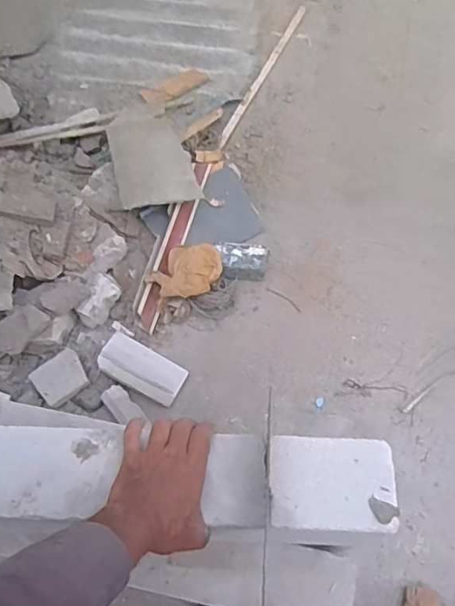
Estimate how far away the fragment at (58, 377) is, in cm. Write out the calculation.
Edge pixels: (37, 392), (81, 362)
Physical size: about 12.3 cm
Size in pixels = sqrt((81 - 37)^2 + (392 - 362)^2) = 53 px
Focal length: about 520 px
Depth = focal length * physical size / size in pixels = 520 * 12.3 / 53 = 120.7 cm
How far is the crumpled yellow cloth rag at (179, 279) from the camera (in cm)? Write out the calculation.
Edge pixels: (145, 281), (221, 259)
Physical size: about 19.3 cm
Size in pixels = sqrt((221 - 145)^2 + (281 - 259)^2) = 79 px
Depth = focal length * physical size / size in pixels = 520 * 19.3 / 79 = 127.0 cm
